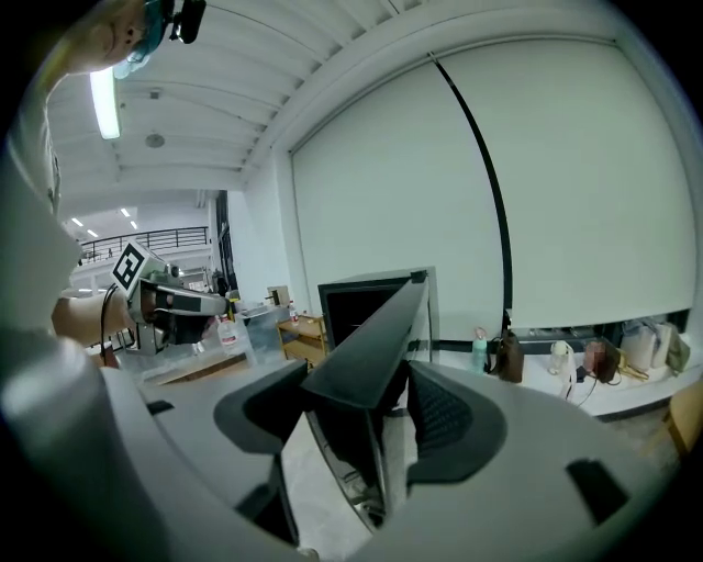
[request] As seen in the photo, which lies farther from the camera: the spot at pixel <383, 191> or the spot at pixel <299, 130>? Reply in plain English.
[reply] the spot at pixel <299, 130>
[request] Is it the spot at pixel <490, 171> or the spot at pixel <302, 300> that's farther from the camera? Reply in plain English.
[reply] Looks like the spot at pixel <302, 300>.
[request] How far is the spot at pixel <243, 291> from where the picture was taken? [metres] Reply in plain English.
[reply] About 2.98 m.
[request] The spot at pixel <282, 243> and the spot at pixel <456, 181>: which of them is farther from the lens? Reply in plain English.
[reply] That would be the spot at pixel <282, 243>.
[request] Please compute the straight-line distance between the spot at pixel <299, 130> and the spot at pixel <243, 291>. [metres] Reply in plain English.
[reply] They're about 2.95 m apart.
